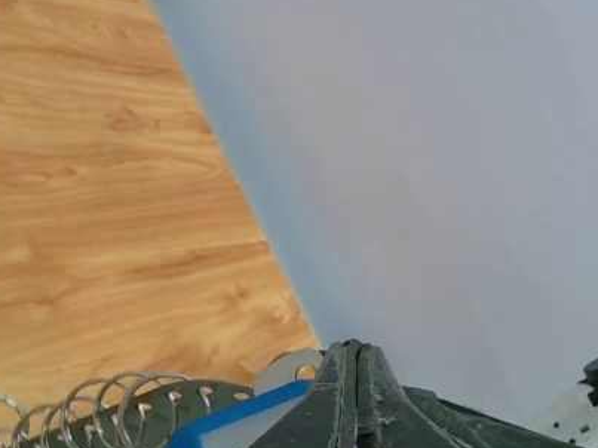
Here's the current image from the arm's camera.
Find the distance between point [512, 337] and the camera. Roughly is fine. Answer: Roughly 77 cm from the viewpoint.
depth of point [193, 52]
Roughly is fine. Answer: Roughly 96 cm.
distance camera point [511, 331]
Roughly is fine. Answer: Its depth is about 77 cm.
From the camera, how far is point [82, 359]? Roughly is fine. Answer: I'd estimate 54 cm.
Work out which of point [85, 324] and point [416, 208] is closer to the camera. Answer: Point [85, 324] is closer.
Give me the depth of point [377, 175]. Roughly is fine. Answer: I'd estimate 84 cm.
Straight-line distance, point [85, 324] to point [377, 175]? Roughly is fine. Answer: Estimated: 43 cm.
